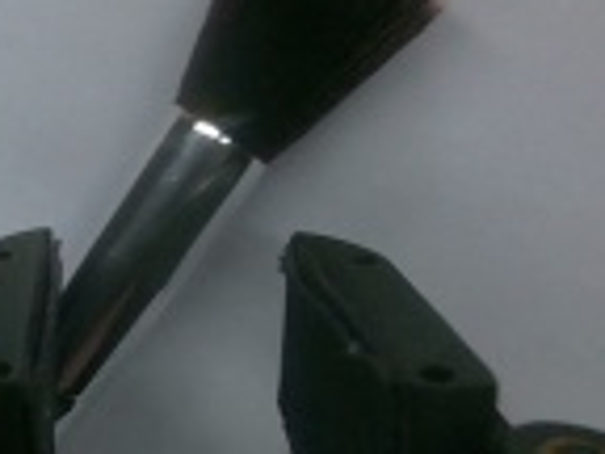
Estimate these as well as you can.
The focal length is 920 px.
<question>How long would a straight line from the ferrule at x=157, y=241 to the spot at x=384, y=166 be? Reply in plain English.</question>
<answer>Looks like 1.2 inches.</answer>
<question>Estimate the distance between the camera and the ferrule at x=157, y=241. Reply in plain English.</question>
<answer>Its depth is about 4.2 inches.</answer>
<question>Compute the depth of the spot at x=384, y=166 in camera coordinates. Reply in plain English.</question>
<answer>Close to 4.7 inches.</answer>
<question>Now find how far the spot at x=581, y=212 is from the spot at x=334, y=393. Reply in plain English.</question>
<answer>Just about 2.1 inches.</answer>
<question>At what distance from the camera does the spot at x=581, y=212 appear? Reply in plain English.</question>
<answer>It's roughly 4.8 inches from the lens.</answer>
<question>From the spot at x=590, y=178, how far is the spot at x=317, y=86? Reply in plain English.</question>
<answer>roughly 1.4 inches</answer>
<question>For the spot at x=590, y=178 and the spot at x=334, y=393, whose distance to the camera is larger? Reply in plain English.</question>
<answer>The spot at x=590, y=178 lies farther out.</answer>
